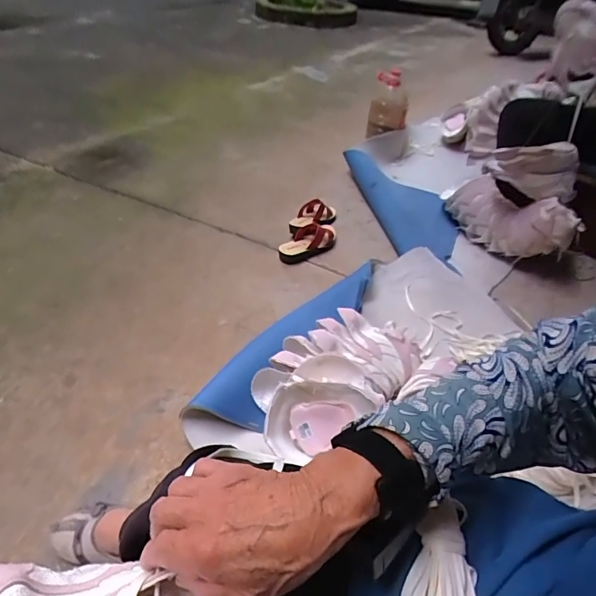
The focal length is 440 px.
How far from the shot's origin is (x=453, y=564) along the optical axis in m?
0.321

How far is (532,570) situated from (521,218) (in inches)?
46.62

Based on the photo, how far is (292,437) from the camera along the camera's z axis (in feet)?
2.523

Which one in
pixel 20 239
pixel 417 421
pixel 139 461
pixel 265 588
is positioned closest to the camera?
pixel 265 588

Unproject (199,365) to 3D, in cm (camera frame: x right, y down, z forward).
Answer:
(-22.4, 15.5, 100.1)

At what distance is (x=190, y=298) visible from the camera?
1209mm

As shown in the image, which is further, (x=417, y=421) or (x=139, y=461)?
(x=139, y=461)

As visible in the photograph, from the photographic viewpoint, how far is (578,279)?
1386 millimetres

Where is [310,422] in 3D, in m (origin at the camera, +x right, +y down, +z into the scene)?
(0.021, 0.208, 0.735)

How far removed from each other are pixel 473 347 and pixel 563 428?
2.696 ft

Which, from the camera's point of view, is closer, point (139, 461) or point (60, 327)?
point (139, 461)

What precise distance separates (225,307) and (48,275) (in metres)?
0.514

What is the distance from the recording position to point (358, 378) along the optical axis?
72.4 cm

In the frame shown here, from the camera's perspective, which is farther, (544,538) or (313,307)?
(313,307)

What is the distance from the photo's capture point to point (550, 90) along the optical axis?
137.2 centimetres

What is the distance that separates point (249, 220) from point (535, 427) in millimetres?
1327

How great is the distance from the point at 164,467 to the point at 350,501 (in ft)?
2.133

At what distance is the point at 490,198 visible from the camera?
1.461m

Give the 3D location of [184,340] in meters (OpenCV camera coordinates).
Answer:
(-0.273, 0.102, 1.059)

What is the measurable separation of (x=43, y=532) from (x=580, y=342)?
81.9 centimetres

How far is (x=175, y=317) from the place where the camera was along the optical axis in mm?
1131

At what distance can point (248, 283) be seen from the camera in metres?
1.286

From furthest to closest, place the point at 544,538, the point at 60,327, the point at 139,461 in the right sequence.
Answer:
the point at 60,327 > the point at 139,461 > the point at 544,538
